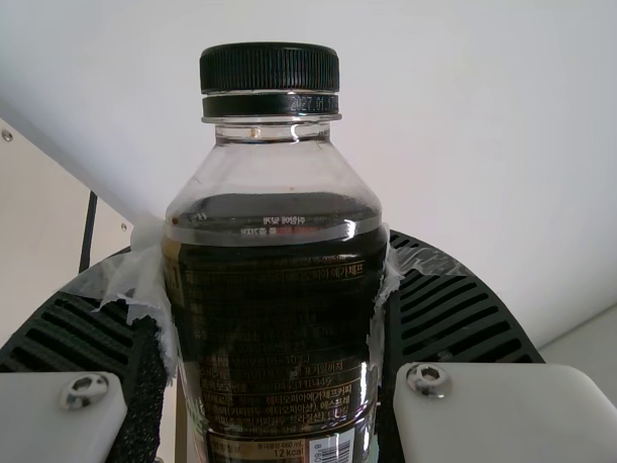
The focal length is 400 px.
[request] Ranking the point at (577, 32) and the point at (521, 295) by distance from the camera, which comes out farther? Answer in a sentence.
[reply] The point at (521, 295) is farther.
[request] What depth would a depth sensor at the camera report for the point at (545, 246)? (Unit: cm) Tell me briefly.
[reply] Roughly 91.4 cm.
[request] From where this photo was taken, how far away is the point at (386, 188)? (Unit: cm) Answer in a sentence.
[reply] Its depth is about 70.9 cm.
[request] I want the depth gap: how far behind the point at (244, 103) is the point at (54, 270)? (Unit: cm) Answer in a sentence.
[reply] The point at (54, 270) sits 44.7 cm further back.
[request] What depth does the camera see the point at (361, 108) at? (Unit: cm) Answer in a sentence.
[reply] It's 58.0 cm away.
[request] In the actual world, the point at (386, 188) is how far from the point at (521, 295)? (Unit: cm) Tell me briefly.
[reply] Roughly 63.6 cm in a straight line.
